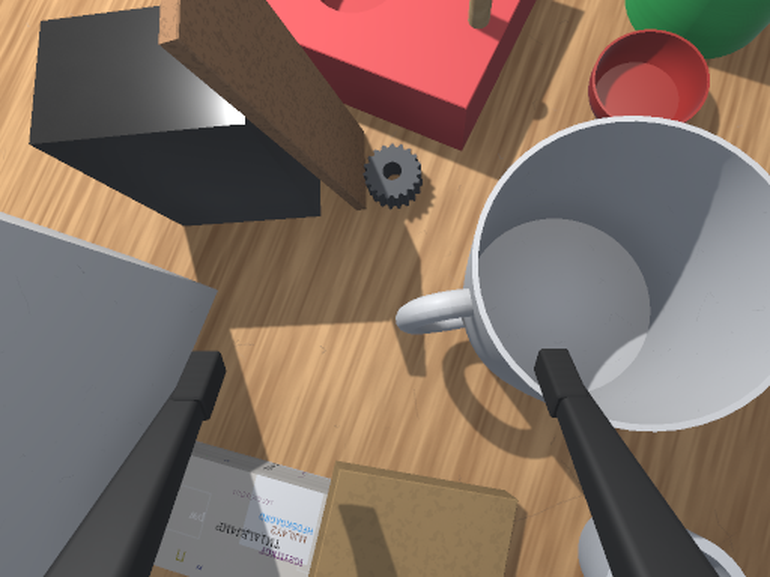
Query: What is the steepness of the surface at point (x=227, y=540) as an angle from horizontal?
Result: 0 degrees
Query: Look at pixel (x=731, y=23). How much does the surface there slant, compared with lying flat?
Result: 90 degrees
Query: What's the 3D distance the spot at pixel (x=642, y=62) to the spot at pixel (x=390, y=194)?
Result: 15.4 centimetres
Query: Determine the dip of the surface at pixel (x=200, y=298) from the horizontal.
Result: 90 degrees
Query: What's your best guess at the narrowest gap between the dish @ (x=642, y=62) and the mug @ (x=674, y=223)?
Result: 4.5 centimetres
